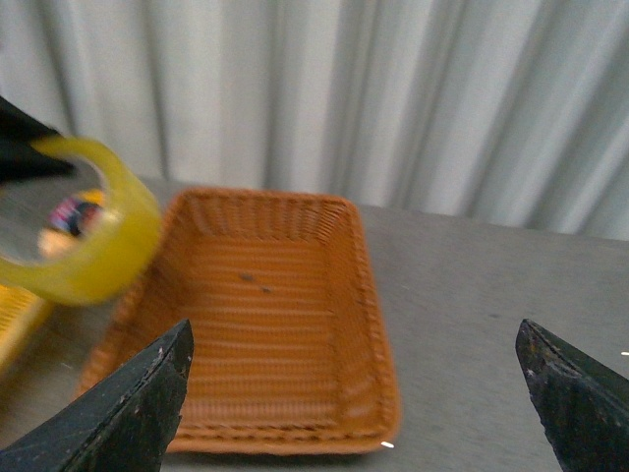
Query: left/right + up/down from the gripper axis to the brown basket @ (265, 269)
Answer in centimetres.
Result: left by 7.1, then down by 21.0
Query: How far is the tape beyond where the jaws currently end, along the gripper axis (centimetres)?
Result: 12.4
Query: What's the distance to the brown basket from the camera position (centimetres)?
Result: 49.5
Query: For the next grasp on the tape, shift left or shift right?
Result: left
